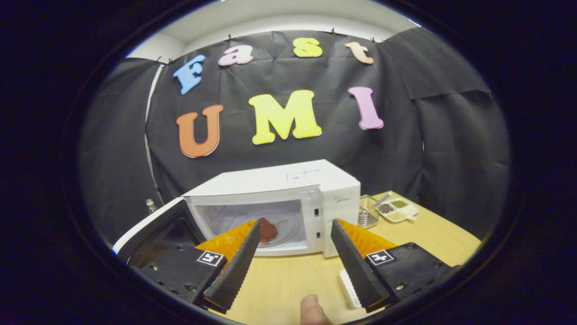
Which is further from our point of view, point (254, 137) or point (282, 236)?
point (254, 137)

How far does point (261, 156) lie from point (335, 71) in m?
0.736

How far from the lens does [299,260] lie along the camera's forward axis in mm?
333

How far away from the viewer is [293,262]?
328 mm

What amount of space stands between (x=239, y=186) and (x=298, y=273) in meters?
0.311

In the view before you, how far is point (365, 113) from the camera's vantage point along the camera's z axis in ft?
2.292

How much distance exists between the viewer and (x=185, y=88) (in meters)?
0.590

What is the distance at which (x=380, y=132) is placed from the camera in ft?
2.340

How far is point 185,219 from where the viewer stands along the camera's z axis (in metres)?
0.265

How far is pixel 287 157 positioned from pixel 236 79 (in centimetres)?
59.3

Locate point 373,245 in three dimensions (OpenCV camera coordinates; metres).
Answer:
(0.065, 0.069, 0.081)

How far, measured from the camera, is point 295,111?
704 mm

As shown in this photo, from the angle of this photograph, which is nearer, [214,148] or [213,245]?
[213,245]

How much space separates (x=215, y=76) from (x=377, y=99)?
3.244 ft

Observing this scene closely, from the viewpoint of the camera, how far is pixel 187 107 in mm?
605

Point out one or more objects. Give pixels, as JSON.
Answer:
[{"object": "microwave", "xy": [289, 203]}, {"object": "door", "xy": [155, 232]}, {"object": "table", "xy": [289, 279]}]

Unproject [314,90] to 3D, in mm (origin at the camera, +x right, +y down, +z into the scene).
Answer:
(137, -476, 692)

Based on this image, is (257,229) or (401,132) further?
(401,132)
